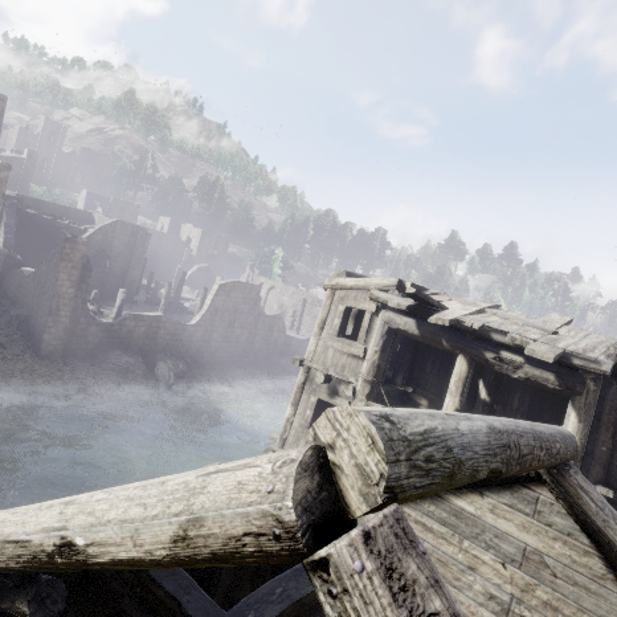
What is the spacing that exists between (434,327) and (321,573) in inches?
380

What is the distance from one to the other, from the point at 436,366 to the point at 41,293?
22.9 metres

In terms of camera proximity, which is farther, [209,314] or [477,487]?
[209,314]

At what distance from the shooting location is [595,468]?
415 inches

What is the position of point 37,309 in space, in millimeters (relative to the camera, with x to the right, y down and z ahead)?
(-16444, 44, 24288)

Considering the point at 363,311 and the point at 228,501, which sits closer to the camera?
the point at 228,501

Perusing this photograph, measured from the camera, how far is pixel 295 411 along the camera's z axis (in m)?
13.4

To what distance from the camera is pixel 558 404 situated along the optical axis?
11.1 m

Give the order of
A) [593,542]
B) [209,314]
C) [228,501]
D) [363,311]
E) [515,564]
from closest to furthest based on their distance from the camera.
1. [228,501]
2. [593,542]
3. [515,564]
4. [363,311]
5. [209,314]

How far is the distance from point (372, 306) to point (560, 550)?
7.32 metres

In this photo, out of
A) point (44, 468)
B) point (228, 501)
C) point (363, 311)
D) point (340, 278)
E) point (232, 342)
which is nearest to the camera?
point (228, 501)

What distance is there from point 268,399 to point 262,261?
4600 cm

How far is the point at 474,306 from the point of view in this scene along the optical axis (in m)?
11.2

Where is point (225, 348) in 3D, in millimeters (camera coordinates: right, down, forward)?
(-6900, 3205, 34715)

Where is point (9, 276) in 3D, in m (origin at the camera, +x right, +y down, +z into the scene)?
(-21.07, -2.26, 27.80)

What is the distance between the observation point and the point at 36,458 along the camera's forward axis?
16.6 meters

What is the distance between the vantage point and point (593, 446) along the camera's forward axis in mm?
10605

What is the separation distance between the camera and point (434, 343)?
35.5ft

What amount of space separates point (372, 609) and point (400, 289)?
34.1 ft

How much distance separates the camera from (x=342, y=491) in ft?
6.50

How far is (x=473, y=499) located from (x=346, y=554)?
497 centimetres

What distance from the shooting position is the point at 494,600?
224 inches

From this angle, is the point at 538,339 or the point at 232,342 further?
the point at 232,342
